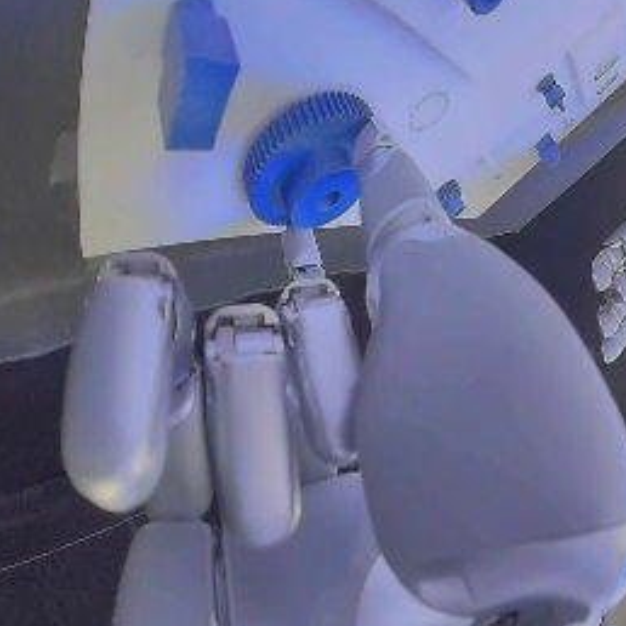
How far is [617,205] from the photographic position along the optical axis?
0.513m

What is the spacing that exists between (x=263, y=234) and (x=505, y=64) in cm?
15.1

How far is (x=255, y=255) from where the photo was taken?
200mm

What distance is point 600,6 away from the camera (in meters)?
0.099

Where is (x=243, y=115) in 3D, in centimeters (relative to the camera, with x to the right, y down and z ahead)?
(-2.6, -5.3, 10.5)

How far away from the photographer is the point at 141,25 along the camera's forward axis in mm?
66

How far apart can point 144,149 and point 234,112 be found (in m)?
0.032

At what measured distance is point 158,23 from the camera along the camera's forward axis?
0.221 feet

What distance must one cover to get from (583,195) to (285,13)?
2.725 ft

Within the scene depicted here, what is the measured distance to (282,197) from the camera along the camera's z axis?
12.6 cm

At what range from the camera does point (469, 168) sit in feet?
0.736

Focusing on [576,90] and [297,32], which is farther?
[576,90]

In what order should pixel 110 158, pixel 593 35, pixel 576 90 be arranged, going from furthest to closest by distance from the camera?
pixel 576 90
pixel 593 35
pixel 110 158

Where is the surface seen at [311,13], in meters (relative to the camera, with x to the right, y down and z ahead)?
(-0.004, -0.070, 0.081)

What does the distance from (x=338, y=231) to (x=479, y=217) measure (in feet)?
0.795

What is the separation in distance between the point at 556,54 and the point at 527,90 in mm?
29

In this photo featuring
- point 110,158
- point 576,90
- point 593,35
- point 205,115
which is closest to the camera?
point 205,115

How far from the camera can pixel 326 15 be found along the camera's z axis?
0.083m

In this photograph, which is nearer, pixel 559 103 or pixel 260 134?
pixel 260 134

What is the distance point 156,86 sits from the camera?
8.2cm

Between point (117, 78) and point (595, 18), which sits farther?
point (595, 18)

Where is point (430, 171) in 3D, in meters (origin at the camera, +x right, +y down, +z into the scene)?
(0.077, -0.076, 0.201)

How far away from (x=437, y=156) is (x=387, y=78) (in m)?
0.089
